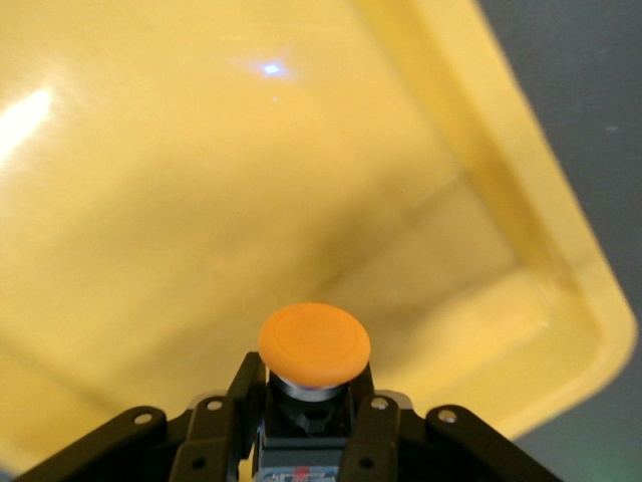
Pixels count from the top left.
The photo places the yellow tray at a depth of 6 inches.
The actual distance between the orange-yellow-capped push-button switch near [313, 343] and the yellow tray near [217, 165] is close to 3 inches.
The orange-yellow-capped push-button switch lies at roughly 5 inches from the camera.
